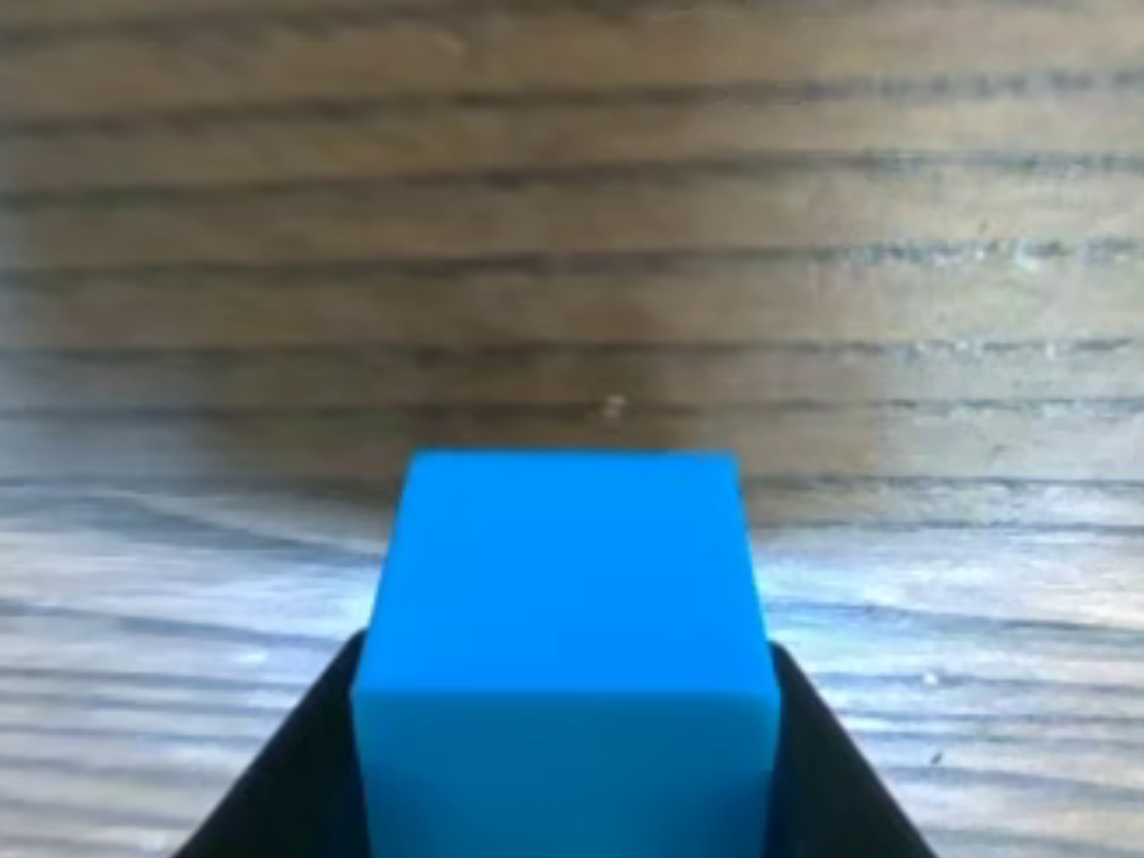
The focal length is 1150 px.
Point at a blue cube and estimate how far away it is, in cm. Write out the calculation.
Position in the image: (565, 691)
Edges: (355, 707), (778, 707)
Span in pixels = 778 − 355 = 423 px
Physical span ≈ 2.6 cm
Depth = focal length × physical span / span in pixels = 1150 × 2.6 / 423 = 7.1 cm
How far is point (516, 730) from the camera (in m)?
0.070
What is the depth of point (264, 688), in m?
0.122
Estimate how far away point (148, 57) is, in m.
0.090
